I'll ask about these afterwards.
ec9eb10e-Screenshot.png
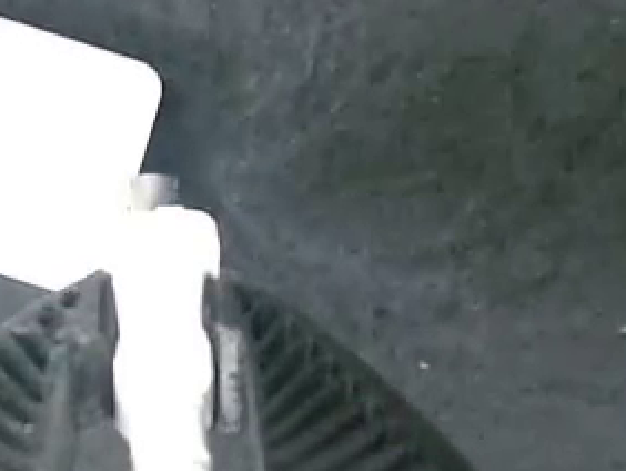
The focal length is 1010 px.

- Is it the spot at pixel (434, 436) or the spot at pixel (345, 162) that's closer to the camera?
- The nearer one is the spot at pixel (434, 436).
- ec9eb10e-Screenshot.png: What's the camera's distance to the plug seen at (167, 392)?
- Somewhere near 120 mm.
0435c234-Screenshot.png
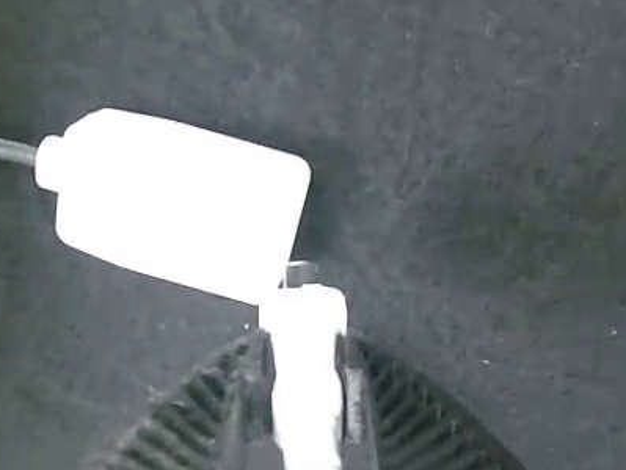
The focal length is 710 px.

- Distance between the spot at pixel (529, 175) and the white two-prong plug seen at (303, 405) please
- Somewhere around 73 mm.
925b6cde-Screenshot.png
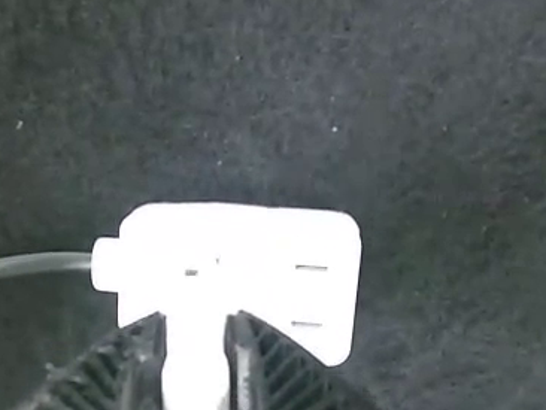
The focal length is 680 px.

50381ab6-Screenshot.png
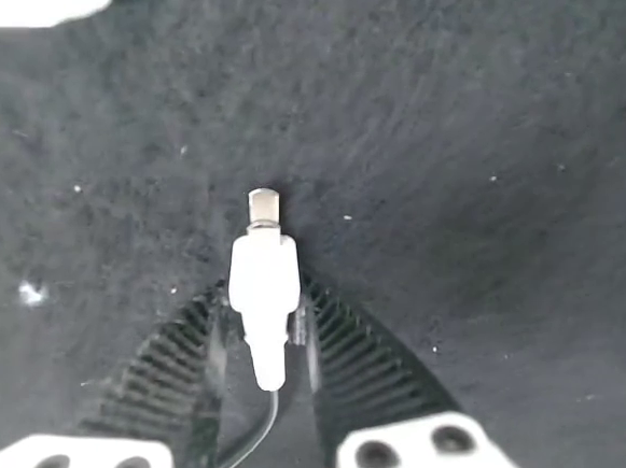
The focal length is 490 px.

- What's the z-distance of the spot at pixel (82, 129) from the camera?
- It's about 100 mm away.
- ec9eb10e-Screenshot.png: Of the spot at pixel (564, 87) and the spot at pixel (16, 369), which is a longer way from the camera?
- The spot at pixel (564, 87) is farther.
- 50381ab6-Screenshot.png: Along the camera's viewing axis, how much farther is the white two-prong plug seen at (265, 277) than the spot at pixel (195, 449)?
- Estimated 23 mm.
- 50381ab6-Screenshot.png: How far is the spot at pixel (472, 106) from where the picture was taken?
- It's about 93 mm away.
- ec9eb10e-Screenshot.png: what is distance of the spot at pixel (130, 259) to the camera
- Looks like 128 mm.
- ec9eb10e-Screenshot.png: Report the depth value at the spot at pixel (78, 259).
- 137 mm.
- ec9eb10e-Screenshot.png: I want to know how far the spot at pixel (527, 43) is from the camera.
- About 137 mm.
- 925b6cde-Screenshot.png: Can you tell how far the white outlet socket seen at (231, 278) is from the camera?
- That's 144 mm.
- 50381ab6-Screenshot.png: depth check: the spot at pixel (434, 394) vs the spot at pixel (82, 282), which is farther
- The spot at pixel (82, 282) is the farther one.
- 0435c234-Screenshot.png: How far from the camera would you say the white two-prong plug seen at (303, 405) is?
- 120 mm, roughly.
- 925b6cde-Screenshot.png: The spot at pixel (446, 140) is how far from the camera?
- Looks like 137 mm.
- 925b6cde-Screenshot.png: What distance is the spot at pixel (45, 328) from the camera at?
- Its depth is about 159 mm.
